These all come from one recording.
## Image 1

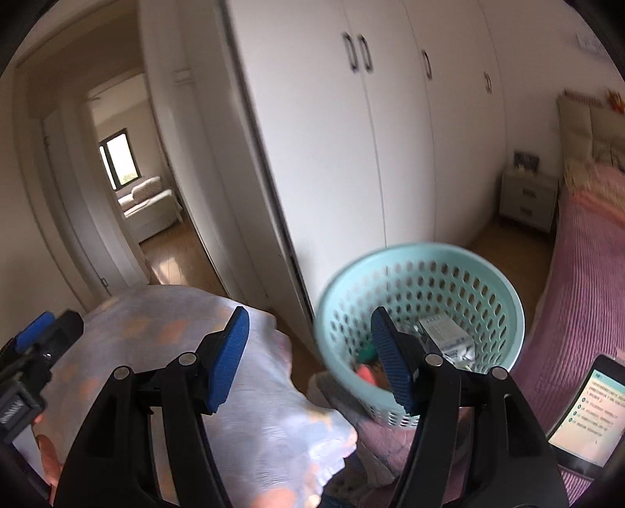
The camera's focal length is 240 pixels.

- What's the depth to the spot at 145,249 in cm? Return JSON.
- {"answer_cm": 282.6}
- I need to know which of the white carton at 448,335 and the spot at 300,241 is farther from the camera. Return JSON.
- {"answer": "spot at 300,241"}
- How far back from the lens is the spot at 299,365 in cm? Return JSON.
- {"answer_cm": 100.2}
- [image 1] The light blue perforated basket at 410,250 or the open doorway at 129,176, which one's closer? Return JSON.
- {"answer": "light blue perforated basket"}
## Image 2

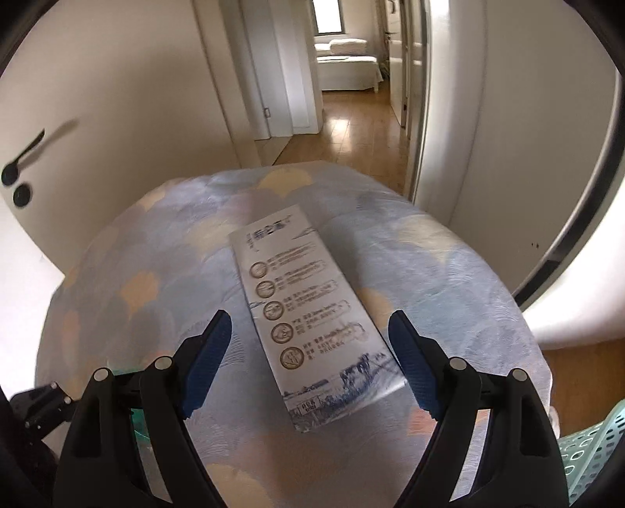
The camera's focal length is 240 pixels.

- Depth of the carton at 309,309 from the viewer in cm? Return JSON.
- {"answer_cm": 12.1}
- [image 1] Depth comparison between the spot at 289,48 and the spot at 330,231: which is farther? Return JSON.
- {"answer": "spot at 330,231"}
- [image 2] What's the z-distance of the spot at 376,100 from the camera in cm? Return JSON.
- {"answer_cm": 253.0}
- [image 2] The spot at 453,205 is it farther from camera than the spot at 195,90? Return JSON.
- {"answer": true}
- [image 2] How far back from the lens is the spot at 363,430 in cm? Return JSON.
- {"answer_cm": 10.7}
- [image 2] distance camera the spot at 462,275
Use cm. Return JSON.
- {"answer_cm": 15.2}
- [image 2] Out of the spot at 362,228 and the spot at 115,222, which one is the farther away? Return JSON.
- {"answer": "spot at 115,222"}
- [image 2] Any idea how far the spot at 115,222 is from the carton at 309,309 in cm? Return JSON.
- {"answer_cm": 34.5}
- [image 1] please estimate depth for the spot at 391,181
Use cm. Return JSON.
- {"answer_cm": 77.2}
